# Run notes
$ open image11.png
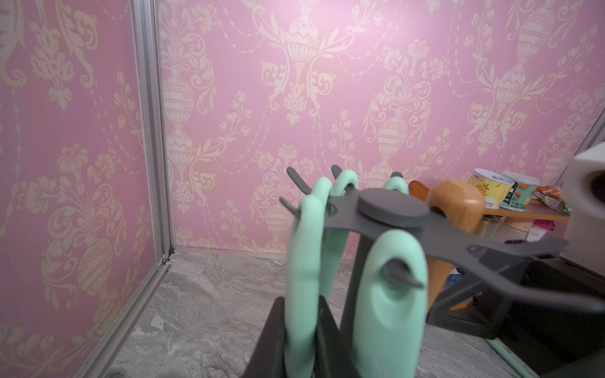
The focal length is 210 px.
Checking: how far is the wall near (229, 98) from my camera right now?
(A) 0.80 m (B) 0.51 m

(B)

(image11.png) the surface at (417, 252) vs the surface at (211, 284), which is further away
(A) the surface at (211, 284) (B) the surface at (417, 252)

(A)

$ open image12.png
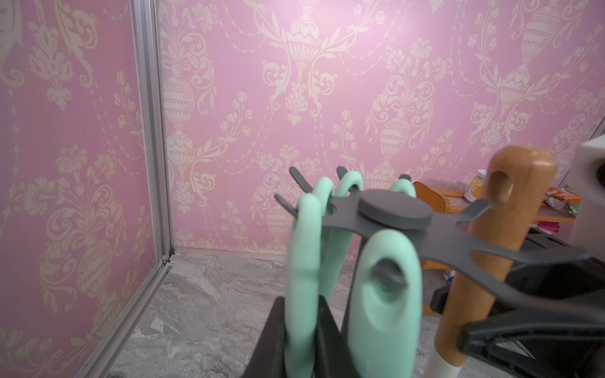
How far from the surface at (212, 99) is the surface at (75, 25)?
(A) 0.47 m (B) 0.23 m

(B)

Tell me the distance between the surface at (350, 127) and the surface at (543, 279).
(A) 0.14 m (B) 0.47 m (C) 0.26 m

(B)

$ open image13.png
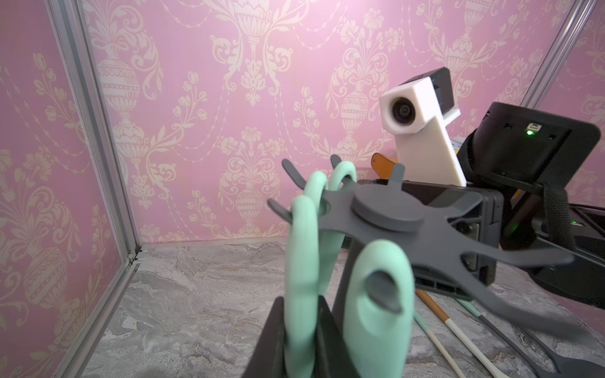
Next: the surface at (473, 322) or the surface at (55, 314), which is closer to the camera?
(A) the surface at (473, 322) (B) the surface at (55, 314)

(B)

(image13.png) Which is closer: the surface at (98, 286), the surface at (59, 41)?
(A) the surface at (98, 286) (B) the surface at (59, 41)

(B)

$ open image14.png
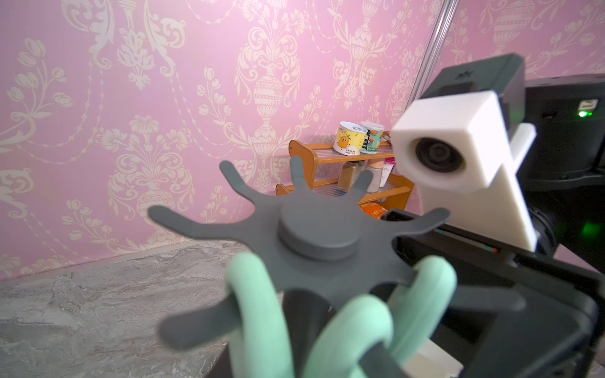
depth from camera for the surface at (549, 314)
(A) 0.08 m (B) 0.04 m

(A)

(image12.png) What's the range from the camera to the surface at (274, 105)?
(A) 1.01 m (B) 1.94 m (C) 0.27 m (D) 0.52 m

(D)

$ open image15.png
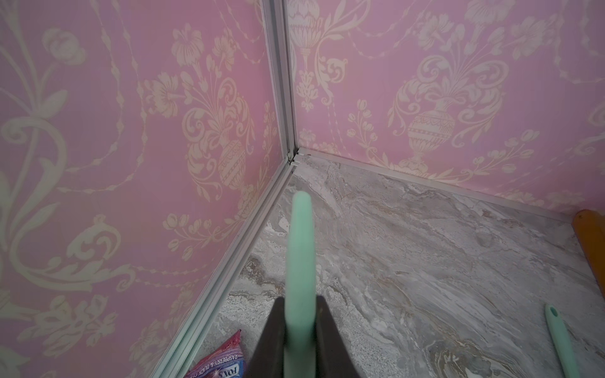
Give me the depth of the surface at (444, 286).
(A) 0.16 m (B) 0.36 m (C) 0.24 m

(B)

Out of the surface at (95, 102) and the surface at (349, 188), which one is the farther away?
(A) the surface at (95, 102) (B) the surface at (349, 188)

(B)

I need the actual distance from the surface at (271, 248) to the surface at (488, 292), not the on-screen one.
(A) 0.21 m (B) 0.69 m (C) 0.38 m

(C)

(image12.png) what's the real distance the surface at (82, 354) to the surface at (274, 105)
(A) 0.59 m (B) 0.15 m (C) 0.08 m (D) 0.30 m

(A)

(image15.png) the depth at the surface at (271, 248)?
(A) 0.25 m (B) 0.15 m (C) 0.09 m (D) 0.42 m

(D)

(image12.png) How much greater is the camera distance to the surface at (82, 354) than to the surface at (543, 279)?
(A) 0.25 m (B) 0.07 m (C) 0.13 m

(A)

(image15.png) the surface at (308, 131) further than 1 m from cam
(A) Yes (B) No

(B)

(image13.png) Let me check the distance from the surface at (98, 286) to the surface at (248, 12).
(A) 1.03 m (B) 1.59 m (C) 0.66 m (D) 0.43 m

(C)

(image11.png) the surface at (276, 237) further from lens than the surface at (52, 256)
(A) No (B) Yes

(B)

